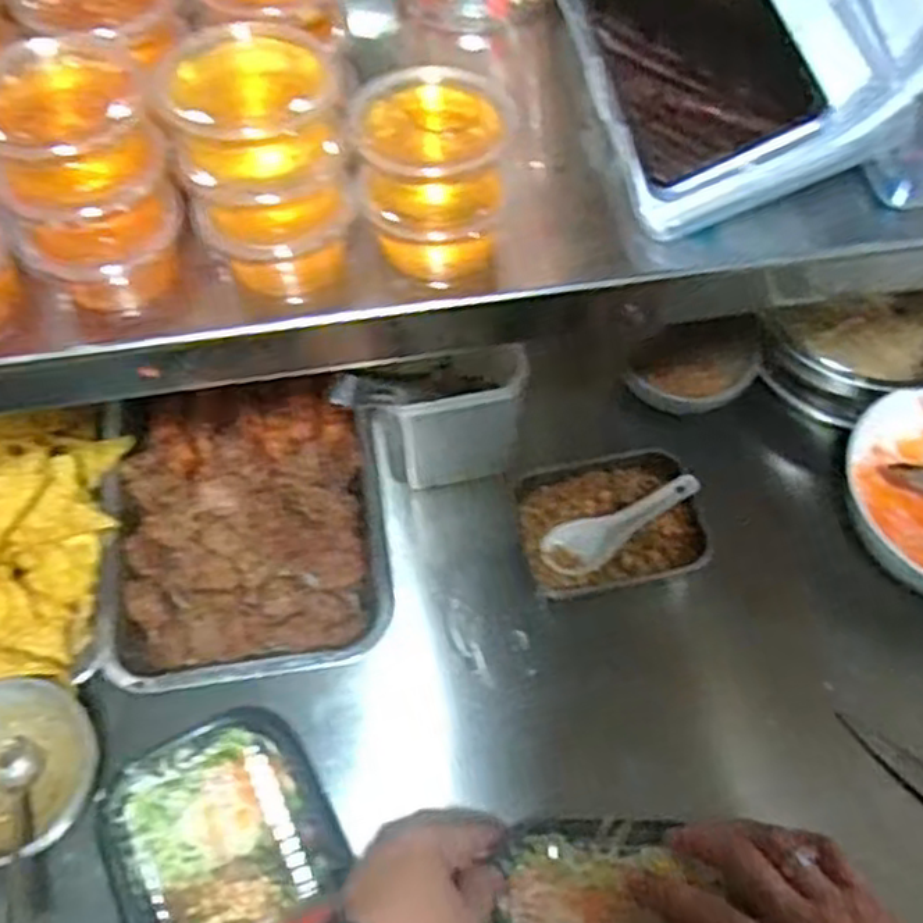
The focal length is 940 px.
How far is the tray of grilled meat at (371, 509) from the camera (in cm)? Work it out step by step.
Edge pixels: (106, 560), (391, 560)
Physical size across the line of sight ≈ 21.6 cm
Size in pixels = 391 − 106 = 285 px
Distance = focal length × physical size / size in pixels = 940 × 21.6 / 285 = 71.2 cm
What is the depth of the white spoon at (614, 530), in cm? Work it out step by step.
Edge pixels: (541, 554), (700, 489)
Physical size across the line of sight ≈ 13.0 cm
Size in pixels = √((700 − 541)² + (554 − 489)²) = 172 px
Distance = focal length × physical size / size in pixels = 940 × 13.0 / 172 = 71.0 cm
